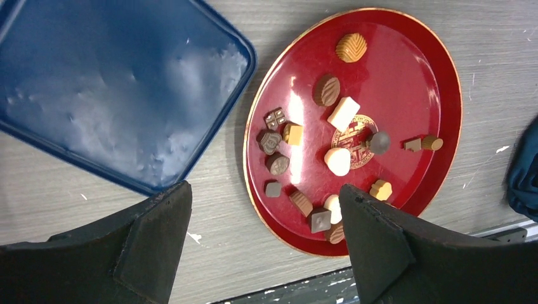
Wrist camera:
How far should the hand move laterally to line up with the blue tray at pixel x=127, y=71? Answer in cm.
Left by 12.6 cm.

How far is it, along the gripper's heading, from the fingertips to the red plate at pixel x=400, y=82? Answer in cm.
Approximately 21.0 cm.

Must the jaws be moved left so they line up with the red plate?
No.

